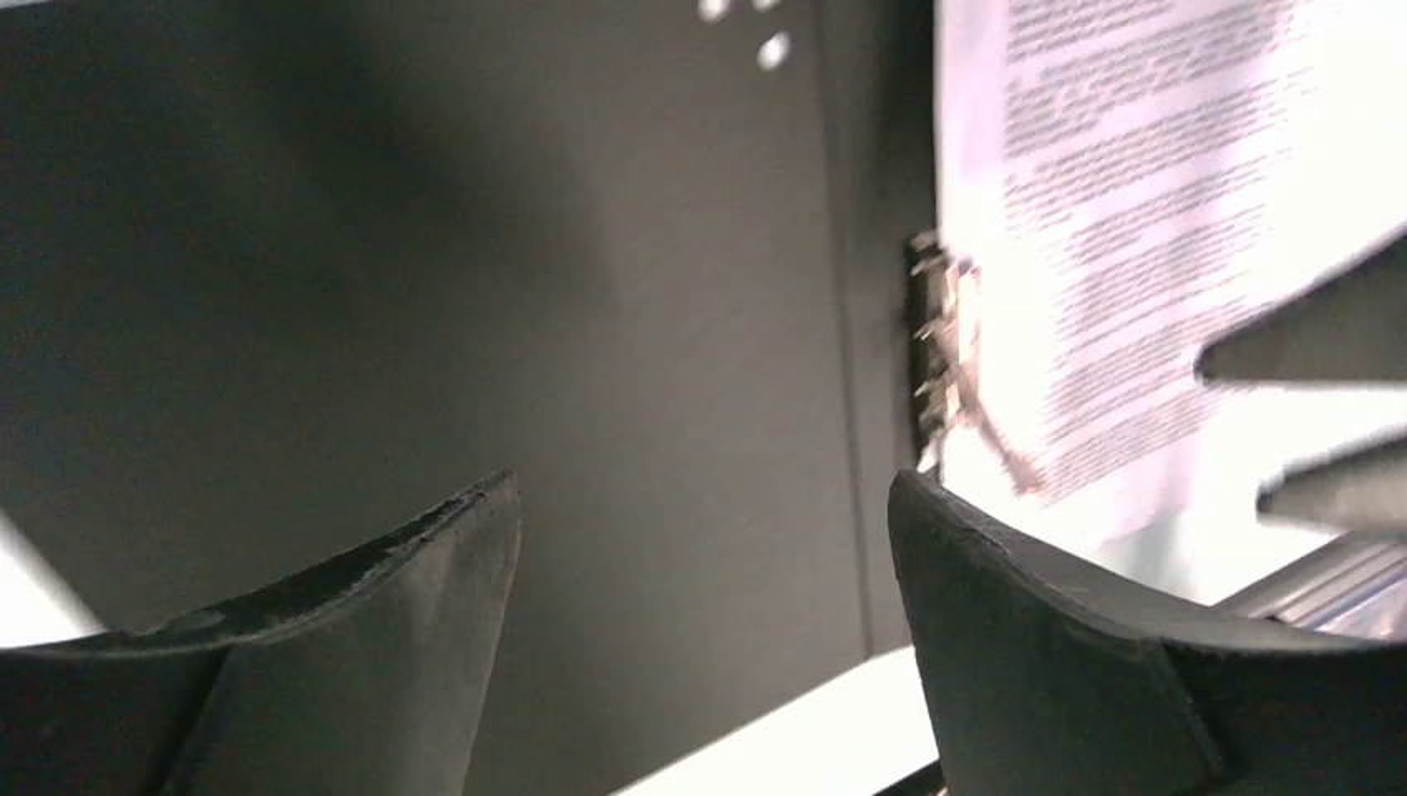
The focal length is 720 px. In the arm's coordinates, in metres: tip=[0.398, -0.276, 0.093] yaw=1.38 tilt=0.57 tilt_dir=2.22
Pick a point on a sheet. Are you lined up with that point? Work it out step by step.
Sheet: pixel (1175, 131)
Where the gripper would land: (599, 355)
Offset right in the image ≈ 0.226 m
Offset up in the image ≈ 0.056 m
Image right, in the arm's axes = (cos(yaw), sin(yaw)) = (cos(1.38), sin(1.38)) = (0.190, 0.982)
Image up, in the arm's axes = (-sin(yaw), cos(yaw)) = (-0.982, 0.190)
Move = offset right × image right + offset up × image up = 0.226 × (0.190, 0.982) + 0.056 × (-0.982, 0.190) = (-0.012, 0.233) m
New position = tip + move = (0.398, -0.276) + (-0.012, 0.233) = (0.386, -0.043) m
Length of the move = √((-0.012)² + 0.233²) = 0.233 m
Lined up (within 0.02 m)? 0.233 ≥ 0.02, so no
